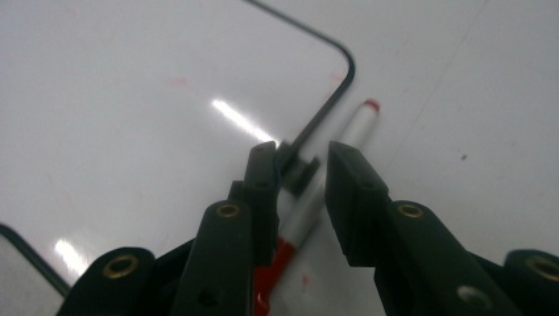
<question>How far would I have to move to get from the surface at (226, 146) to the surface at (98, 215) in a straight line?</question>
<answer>Around 5.7 cm.</answer>
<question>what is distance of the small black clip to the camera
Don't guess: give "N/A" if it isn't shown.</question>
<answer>Around 12.2 cm.</answer>
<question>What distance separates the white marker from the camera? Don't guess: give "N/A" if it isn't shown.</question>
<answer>Around 13.4 cm.</answer>
